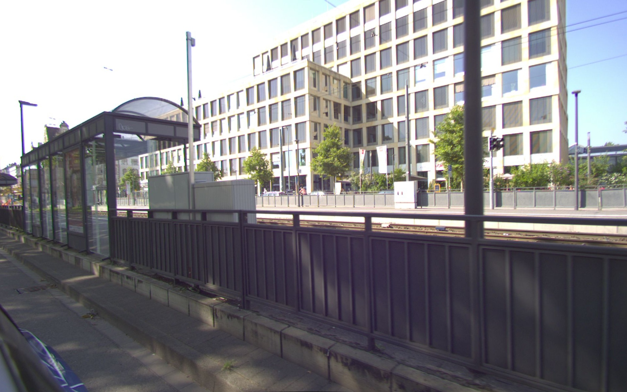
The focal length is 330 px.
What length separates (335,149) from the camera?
3521 cm

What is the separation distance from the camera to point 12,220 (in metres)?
12.4

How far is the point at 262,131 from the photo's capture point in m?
52.1

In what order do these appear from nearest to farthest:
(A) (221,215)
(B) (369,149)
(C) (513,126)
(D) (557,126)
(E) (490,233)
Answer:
(A) (221,215) < (E) (490,233) < (D) (557,126) < (C) (513,126) < (B) (369,149)

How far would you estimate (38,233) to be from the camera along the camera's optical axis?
9.48 meters

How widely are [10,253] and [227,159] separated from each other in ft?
167

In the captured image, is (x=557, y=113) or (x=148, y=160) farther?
(x=557, y=113)

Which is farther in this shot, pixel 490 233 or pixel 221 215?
pixel 490 233

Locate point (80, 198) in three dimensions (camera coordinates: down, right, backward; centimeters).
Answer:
(7, -483, -690)

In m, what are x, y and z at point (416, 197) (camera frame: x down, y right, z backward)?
(0.12, 5.70, -17.27)

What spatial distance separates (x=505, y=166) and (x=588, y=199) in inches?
1183

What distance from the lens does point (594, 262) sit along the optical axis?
4041mm

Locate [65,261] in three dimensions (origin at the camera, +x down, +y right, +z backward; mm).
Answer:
(1384, -5213, -6976)

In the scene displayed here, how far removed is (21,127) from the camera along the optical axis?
38.5ft

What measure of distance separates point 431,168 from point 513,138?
1025 centimetres

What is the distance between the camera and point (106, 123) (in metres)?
5.66

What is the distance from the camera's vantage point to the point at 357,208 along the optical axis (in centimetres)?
230

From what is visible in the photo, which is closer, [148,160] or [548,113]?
[148,160]

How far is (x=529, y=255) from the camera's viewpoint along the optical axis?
456 cm

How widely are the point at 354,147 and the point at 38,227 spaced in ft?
157

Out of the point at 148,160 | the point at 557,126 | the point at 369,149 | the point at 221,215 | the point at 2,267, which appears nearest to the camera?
the point at 221,215

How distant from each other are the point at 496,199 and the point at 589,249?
8203 millimetres

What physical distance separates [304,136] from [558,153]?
3039cm
